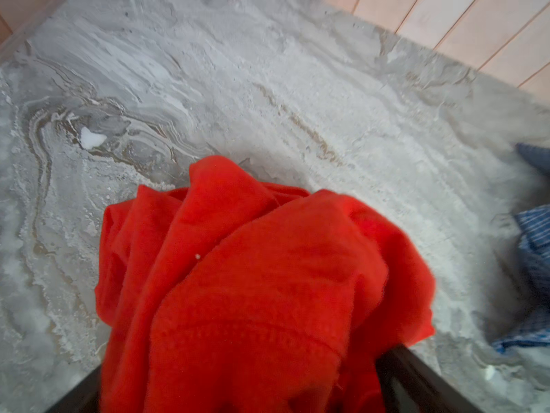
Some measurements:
estimated depth of the point at (398, 98) (mm) = 298
camera proximity the point at (222, 148) vs the point at (364, 51) = point at (222, 148)
range the point at (398, 98) to the point at (362, 132) (mm) = 79
straight-line distance the point at (286, 128) to the point at (222, 148) (mm) = 70
depth at the point at (362, 132) (mm) = 264
range to the point at (312, 171) (mm) = 230
point-to-point distance the point at (45, 68)–the point at (364, 51) (mm) = 350
